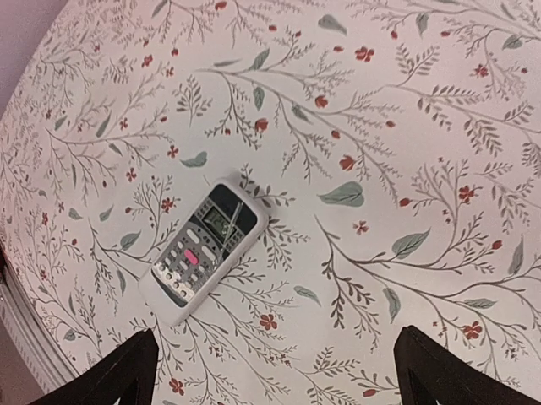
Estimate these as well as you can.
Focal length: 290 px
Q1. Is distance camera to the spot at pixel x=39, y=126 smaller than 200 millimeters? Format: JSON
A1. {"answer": false}

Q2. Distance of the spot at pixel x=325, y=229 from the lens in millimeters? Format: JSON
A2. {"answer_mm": 210}

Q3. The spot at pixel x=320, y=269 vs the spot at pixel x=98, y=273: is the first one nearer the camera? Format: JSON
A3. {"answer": true}

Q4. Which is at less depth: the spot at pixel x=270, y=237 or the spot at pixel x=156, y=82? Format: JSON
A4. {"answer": "spot at pixel x=270, y=237"}

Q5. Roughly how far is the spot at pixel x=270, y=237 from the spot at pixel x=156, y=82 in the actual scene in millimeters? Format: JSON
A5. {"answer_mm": 205}

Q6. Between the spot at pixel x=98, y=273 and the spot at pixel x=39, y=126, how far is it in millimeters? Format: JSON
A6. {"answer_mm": 277}

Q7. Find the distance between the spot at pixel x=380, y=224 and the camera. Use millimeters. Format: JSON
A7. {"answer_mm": 200}

